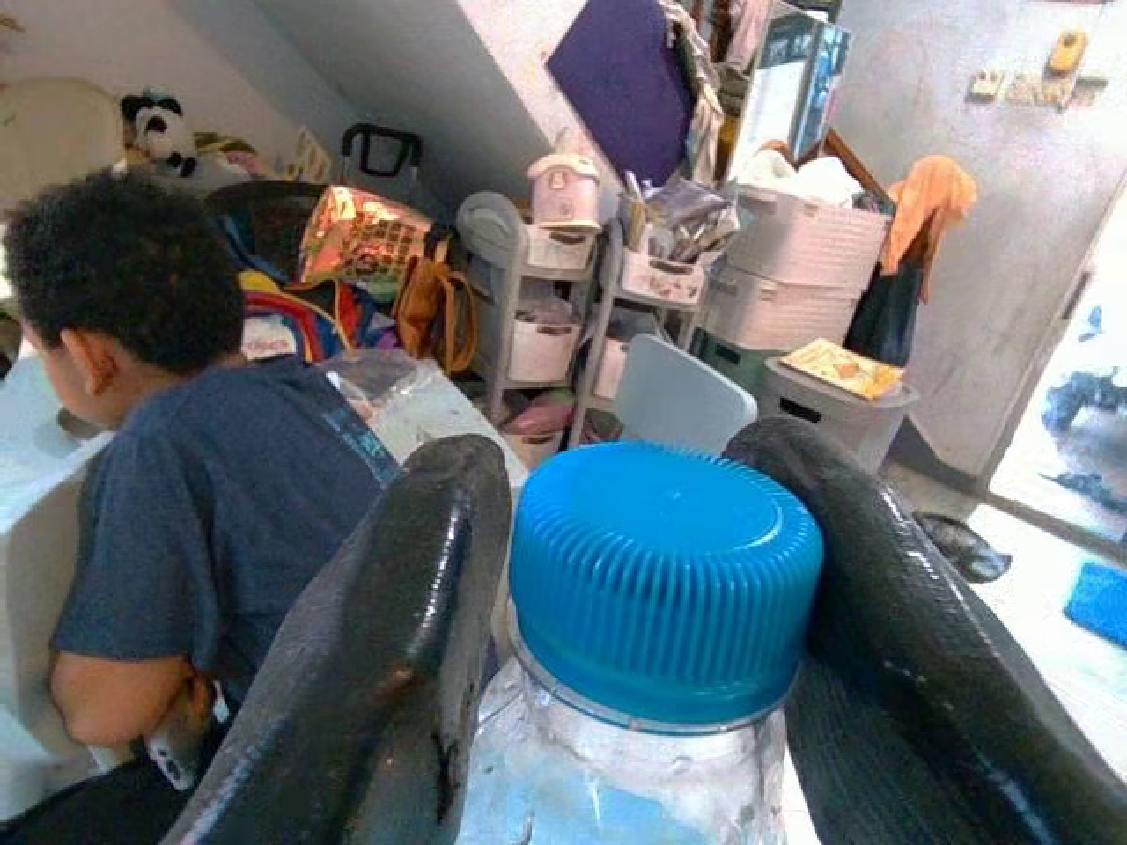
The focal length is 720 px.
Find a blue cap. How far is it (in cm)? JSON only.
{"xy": [666, 573], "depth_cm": 6.6}
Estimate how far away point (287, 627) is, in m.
0.07
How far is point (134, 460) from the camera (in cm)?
55.8
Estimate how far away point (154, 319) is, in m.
0.62
